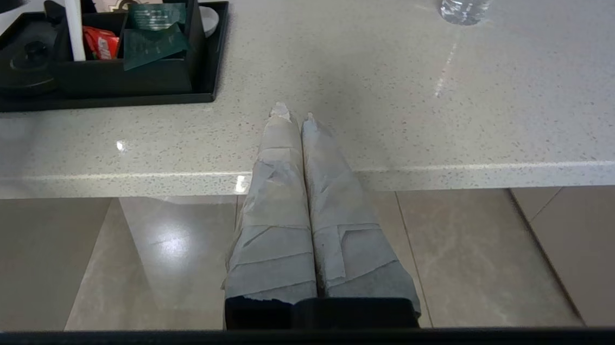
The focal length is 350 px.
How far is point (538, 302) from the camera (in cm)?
99.3
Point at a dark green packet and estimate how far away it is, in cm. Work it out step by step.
Pixel: (150, 46)
Opposite edges: (124, 50), (180, 31)
Size in the image = √((180 - 124)² + (50 - 31)²) = 59 px
Real size ≈ 6.4 cm
Distance from the camera = focal length · real size / size in the image = 350 · 6.4 / 59 = 38.0 cm
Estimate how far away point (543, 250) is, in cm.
108.5
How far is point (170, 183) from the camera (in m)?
0.339
